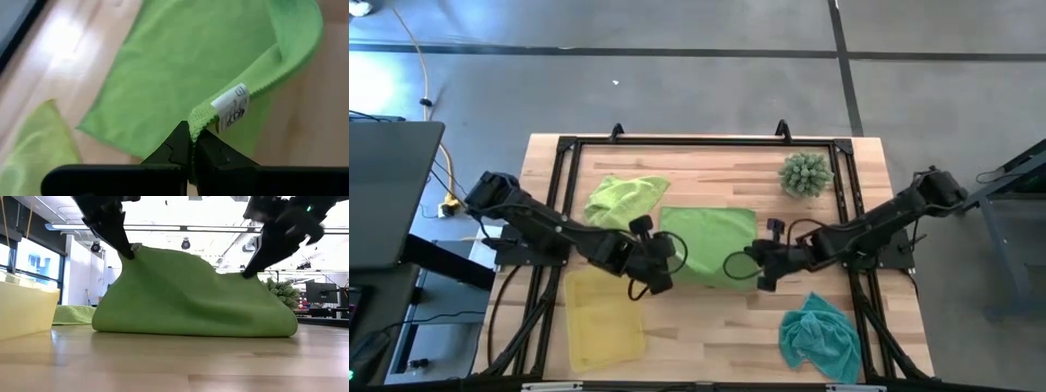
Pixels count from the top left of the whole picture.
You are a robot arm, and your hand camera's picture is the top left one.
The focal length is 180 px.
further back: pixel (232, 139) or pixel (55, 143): Pixel (55, 143)
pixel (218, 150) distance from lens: 6.9cm
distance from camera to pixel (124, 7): 31.7cm
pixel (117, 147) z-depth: 24.2cm
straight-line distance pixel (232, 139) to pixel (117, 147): 15.2cm
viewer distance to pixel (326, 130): 19.8cm
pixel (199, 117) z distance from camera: 9.2cm
